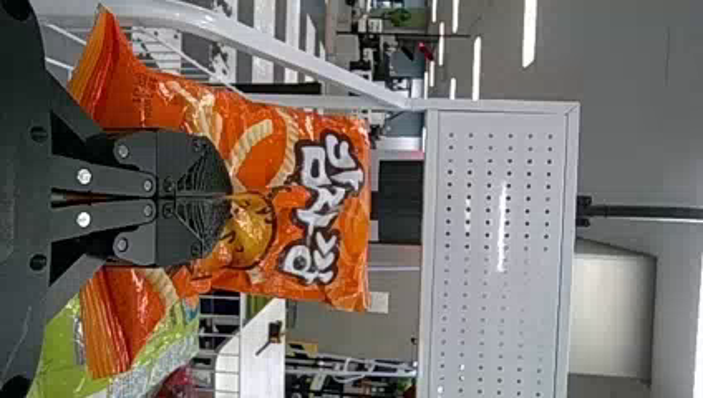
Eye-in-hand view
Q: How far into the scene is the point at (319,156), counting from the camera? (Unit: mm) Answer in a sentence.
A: Measured from the camera, the point at (319,156) is 222 mm away.
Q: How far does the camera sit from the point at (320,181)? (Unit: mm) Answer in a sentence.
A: The z-distance from the camera to the point at (320,181) is 222 mm.
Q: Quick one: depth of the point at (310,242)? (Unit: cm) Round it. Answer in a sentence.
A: The point at (310,242) has a depth from the camera of 22 cm.
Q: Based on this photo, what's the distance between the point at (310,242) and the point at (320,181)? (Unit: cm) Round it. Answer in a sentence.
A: The actual distance between the point at (310,242) and the point at (320,181) is close to 4 cm.
